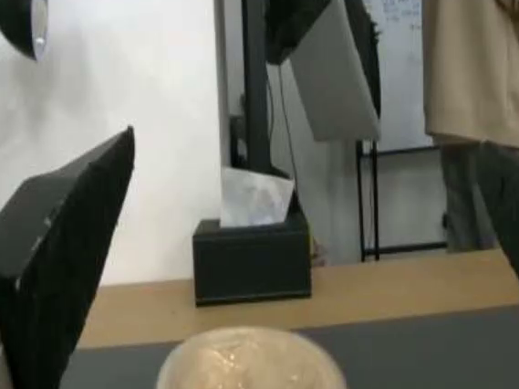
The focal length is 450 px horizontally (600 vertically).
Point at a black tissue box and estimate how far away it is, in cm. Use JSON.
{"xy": [253, 263], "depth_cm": 74.5}
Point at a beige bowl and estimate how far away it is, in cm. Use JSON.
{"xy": [243, 384], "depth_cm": 43.3}
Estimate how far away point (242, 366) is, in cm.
44.2
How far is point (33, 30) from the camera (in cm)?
70.5
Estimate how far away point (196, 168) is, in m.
0.902
